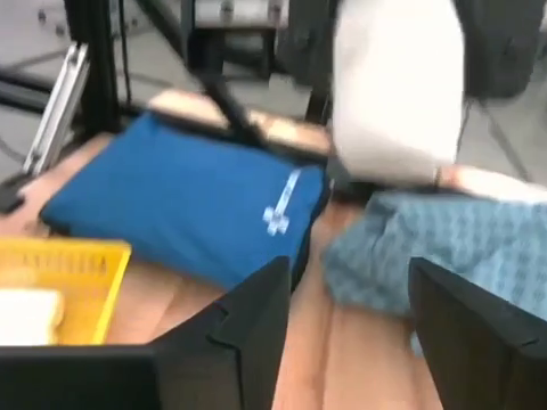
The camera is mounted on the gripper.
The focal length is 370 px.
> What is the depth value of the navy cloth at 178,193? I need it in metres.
about 0.320 m
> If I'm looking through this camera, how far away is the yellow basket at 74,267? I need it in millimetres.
about 267 mm
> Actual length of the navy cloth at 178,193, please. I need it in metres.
about 0.211 m
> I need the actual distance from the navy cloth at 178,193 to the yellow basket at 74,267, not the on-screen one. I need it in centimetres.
about 9.5 cm
